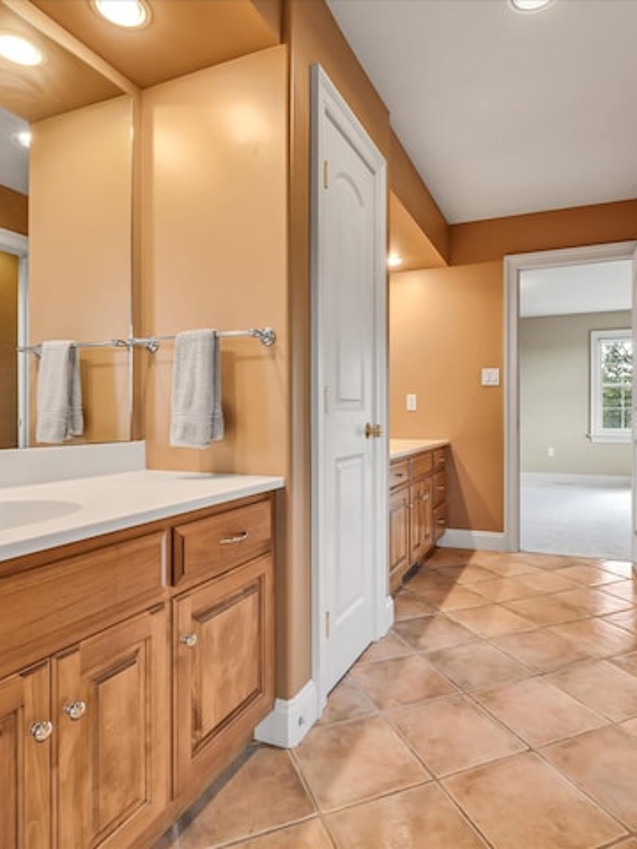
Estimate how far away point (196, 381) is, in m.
1.58
